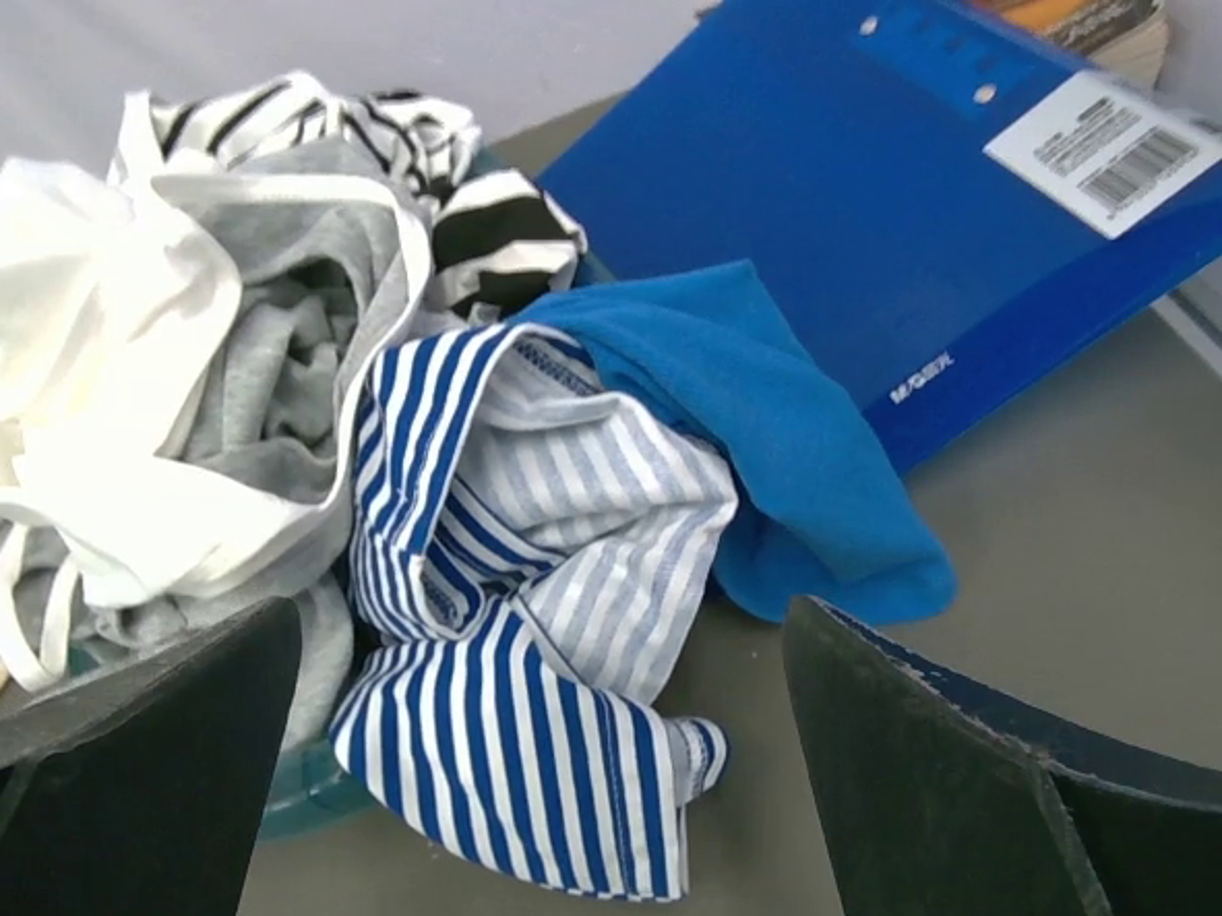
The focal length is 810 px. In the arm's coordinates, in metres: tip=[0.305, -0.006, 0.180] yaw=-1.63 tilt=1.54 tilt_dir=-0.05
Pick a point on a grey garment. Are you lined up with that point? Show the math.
Grey garment: pixel (327, 288)
Spot straight below the gripper: (655, 788)
Error right in the image ~ -0.077 m
Error up in the image ~ 0.139 m
Image right, in the arm's axes = (cos(yaw), sin(yaw)) = (cos(-1.63), sin(-1.63)) = (-0.059, -0.998)
Image up, in the arm's axes = (-sin(yaw), cos(yaw)) = (0.998, -0.059)
Move = error right * image right + error up * image up = -0.077 * (-0.059, -0.998) + 0.139 * (0.998, -0.059) = (0.143, 0.069) m
New position = tip + move = (0.305, -0.006) + (0.143, 0.069) = (0.448, 0.063) m
Distance to move = sqrt(0.143**2 + 0.069**2) = 0.159 m
Lined up (within 0.02 m)? 0.159 >= 0.02, so no
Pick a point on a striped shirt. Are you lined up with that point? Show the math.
Striped shirt: pixel (540, 526)
Spot straight below the gripper: (655, 788)
Error right in the image ~ -0.022 m
Error up in the image ~ 0.068 m
Image right, in the arm's axes = (cos(yaw), sin(yaw)) = (cos(-1.63), sin(-1.63)) = (-0.059, -0.998)
Image up, in the arm's axes = (-sin(yaw), cos(yaw)) = (0.998, -0.059)
Move = error right * image right + error up * image up = -0.022 * (-0.059, -0.998) + 0.068 * (0.998, -0.059) = (0.069, 0.018) m
New position = tip + move = (0.305, -0.006) + (0.069, 0.018) = (0.374, 0.012) m
Distance to move = sqrt(0.069**2 + 0.018**2) = 0.071 m
Lined up (within 0.02 m)? 0.071 >= 0.02, so no
